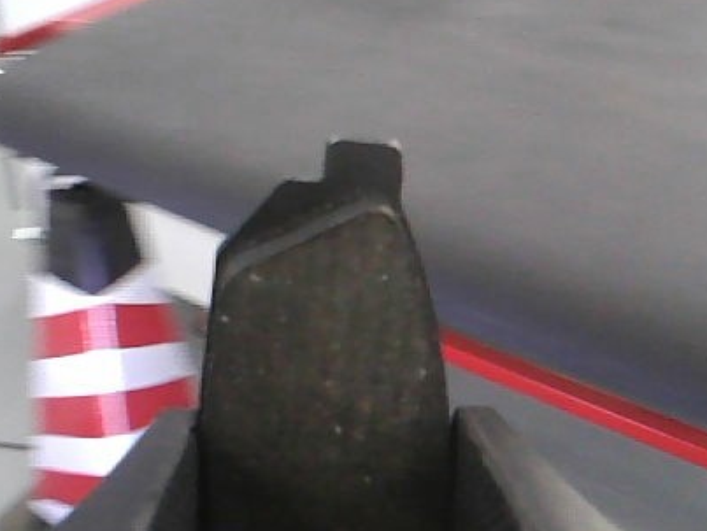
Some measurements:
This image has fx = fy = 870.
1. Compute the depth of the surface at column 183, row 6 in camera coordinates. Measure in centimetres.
103.4 centimetres.
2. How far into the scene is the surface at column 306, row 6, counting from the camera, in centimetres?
104.2 centimetres.
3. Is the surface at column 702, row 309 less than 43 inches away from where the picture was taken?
Yes.
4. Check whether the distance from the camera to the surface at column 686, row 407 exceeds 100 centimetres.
No.
